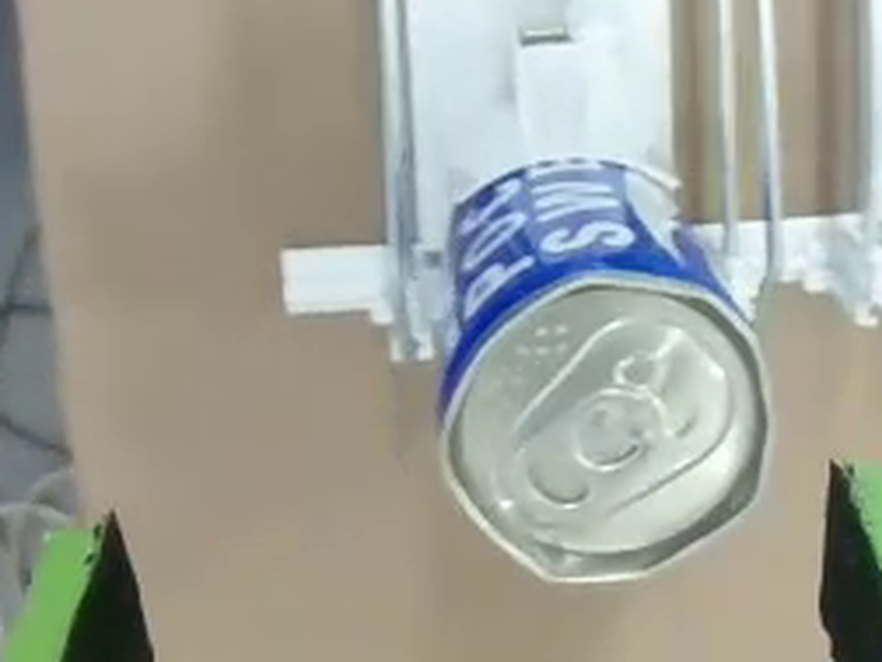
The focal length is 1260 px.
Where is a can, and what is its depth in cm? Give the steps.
Position in the image: (607, 422)
Opposite edges: (446, 369), (761, 369)
Span in the image = 761 - 446 = 315 px
True span ≈ 4.8 cm
Distance = focal length · true span / span in the image = 1260 · 4.8 / 315 = 19.2 cm
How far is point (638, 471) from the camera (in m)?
0.19
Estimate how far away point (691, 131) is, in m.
0.32
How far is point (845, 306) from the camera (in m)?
0.32
